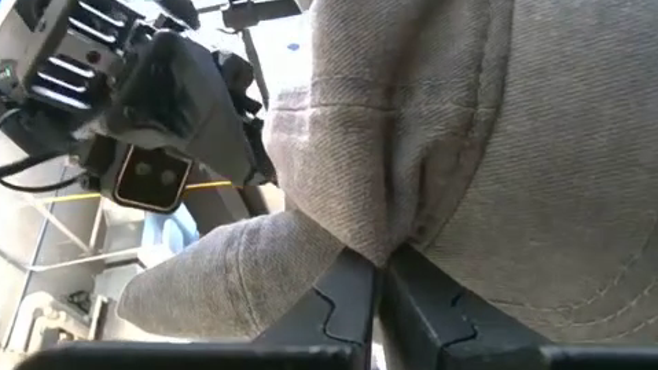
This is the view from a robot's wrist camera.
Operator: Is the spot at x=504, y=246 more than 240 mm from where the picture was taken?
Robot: No
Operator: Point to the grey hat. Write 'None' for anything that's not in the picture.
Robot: x=551, y=114
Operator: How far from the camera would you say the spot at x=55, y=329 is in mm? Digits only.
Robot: 3787
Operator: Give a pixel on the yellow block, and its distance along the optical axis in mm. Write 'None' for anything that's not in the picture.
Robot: None
